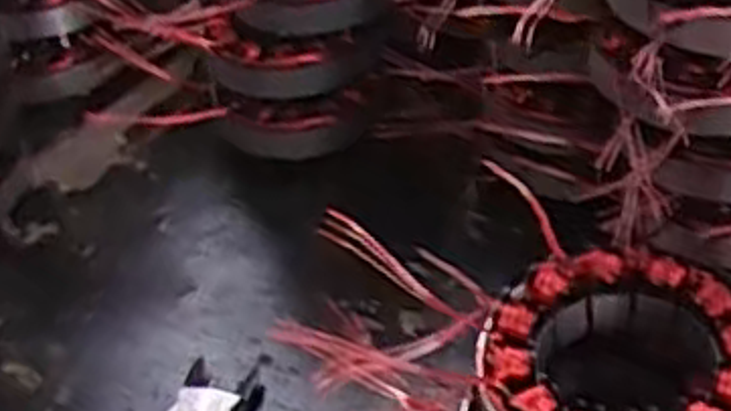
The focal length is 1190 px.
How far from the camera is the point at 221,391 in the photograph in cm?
47.1

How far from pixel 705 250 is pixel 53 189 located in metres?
0.316

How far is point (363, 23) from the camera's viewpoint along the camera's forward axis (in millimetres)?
556

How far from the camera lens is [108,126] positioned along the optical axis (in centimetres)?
61.1

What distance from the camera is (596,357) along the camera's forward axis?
1.316 ft

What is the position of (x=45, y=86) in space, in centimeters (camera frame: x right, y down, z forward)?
(-16.4, -6.2, 62.4)

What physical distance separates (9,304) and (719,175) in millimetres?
311

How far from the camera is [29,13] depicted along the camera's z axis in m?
0.627

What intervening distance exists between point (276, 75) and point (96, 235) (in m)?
0.112

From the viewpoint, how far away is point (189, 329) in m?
0.516

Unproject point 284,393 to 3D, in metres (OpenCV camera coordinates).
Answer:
(-0.032, 0.075, 0.483)

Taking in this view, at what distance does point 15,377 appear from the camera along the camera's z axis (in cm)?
49.8

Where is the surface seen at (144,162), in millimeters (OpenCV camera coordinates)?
(-108, -22, 599)

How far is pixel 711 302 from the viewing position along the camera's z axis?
1.184 ft

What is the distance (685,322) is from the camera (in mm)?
378

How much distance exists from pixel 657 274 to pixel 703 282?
0.015 metres

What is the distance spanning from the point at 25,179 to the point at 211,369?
156 mm
